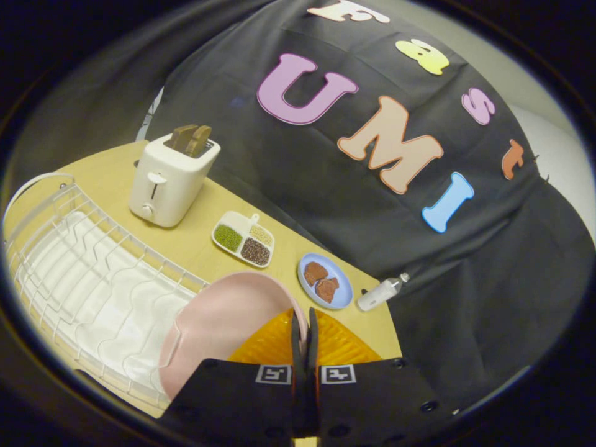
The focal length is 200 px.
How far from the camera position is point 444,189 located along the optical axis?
65.8 centimetres

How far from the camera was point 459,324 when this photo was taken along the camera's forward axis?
0.604 metres

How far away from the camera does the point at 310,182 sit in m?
0.717

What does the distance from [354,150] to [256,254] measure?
19.98 inches

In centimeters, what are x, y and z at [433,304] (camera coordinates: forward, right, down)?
(77.7, 68.1, 46.1)

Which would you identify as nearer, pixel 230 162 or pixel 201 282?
pixel 201 282

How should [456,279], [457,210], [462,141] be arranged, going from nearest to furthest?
[462,141], [457,210], [456,279]

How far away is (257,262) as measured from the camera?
454 mm

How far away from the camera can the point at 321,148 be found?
652 millimetres

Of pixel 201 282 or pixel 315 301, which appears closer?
pixel 201 282

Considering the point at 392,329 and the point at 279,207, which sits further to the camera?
the point at 279,207

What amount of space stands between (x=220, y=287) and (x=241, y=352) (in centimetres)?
14.0

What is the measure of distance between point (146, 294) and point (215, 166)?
1.991ft

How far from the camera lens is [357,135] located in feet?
2.016

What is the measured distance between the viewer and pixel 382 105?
547mm

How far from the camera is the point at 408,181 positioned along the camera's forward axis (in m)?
0.671

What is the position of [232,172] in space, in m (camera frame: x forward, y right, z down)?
(0.716, -0.246, -0.221)

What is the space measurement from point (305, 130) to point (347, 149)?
0.163 meters

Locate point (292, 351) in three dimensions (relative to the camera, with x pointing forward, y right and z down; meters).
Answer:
(0.080, -0.003, 0.071)

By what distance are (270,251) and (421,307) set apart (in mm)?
874

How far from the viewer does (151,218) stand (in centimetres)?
34.3

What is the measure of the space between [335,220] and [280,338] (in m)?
0.703

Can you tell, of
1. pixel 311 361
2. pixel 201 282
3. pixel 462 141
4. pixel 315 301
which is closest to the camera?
pixel 311 361
